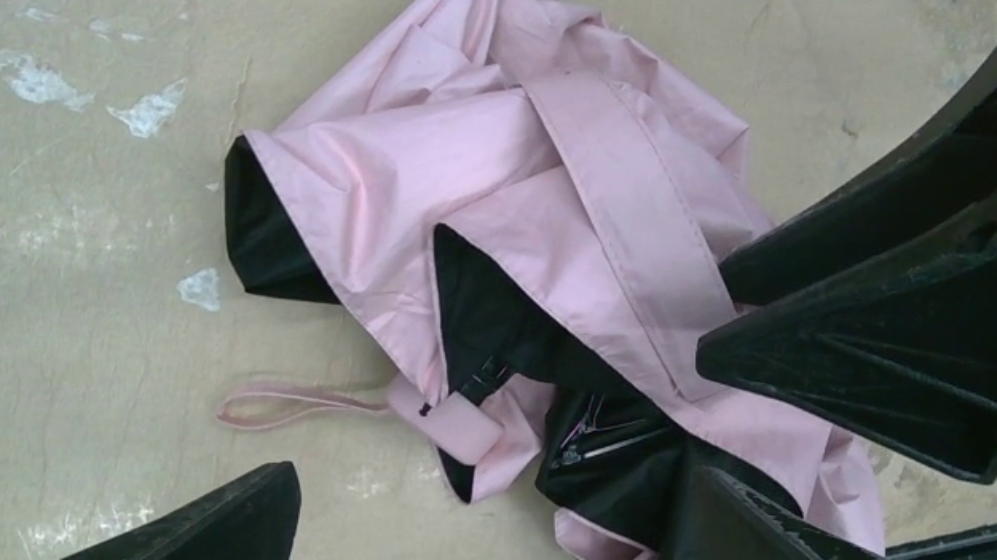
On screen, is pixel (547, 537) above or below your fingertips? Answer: In the photo, pixel (547, 537) is below the fingertips.
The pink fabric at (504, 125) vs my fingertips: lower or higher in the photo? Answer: The pink fabric at (504, 125) is higher in the photo.
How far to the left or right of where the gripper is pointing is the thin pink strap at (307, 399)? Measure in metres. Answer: Close to 0.089 meters left.
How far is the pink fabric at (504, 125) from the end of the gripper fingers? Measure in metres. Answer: Close to 0.146 meters.
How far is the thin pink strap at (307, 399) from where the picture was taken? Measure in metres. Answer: I'd estimate 0.301 meters.
